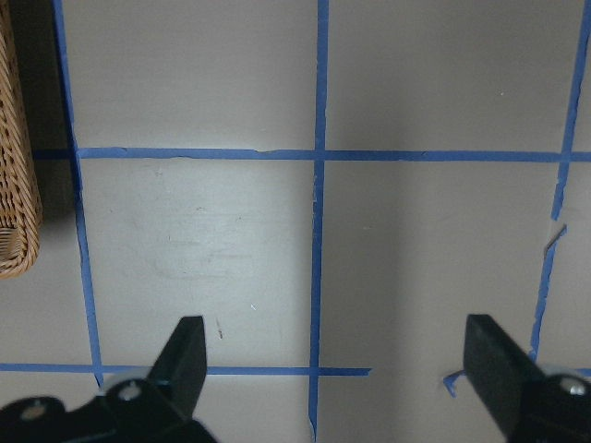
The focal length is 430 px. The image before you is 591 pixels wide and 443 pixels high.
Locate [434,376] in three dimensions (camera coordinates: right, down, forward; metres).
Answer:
(0.147, 0.175, 0.483)

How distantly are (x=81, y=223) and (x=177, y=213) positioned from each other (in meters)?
0.10

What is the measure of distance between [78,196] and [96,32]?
6.19 inches

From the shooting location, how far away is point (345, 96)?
0.41 meters

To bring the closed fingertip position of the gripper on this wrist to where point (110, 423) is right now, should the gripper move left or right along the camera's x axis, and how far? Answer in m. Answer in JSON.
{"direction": "left", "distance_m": 0.051}

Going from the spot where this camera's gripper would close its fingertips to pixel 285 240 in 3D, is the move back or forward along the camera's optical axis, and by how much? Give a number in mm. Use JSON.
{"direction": "forward", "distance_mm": 286}

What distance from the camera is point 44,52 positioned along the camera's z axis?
40.1 cm

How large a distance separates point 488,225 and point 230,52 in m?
0.30

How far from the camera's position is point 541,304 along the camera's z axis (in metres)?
0.46

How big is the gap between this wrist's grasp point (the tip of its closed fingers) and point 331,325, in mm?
319

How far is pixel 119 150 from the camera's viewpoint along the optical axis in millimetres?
424

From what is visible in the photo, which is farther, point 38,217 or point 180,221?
point 180,221

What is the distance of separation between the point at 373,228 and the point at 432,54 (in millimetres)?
174

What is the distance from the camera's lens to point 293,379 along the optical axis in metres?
0.48

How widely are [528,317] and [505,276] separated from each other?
57 mm

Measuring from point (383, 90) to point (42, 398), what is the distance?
376mm

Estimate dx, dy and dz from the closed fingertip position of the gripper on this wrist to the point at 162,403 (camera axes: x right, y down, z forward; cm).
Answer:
(-4.3, 0.2, -6.4)

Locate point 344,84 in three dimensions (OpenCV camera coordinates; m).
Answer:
(0.039, -0.128, 0.407)

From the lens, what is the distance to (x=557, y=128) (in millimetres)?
416

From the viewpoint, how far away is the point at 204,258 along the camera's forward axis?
0.45 metres

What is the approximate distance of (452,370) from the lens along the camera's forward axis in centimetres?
48.1

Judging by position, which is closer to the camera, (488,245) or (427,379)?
(488,245)

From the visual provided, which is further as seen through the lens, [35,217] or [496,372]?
[35,217]

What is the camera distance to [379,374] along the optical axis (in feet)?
1.58

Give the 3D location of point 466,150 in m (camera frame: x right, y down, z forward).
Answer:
(0.160, -0.067, 0.421)

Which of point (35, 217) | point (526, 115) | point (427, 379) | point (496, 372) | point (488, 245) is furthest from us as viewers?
point (427, 379)

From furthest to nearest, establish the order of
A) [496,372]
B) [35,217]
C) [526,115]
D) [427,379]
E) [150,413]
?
[427,379] → [526,115] → [35,217] → [496,372] → [150,413]
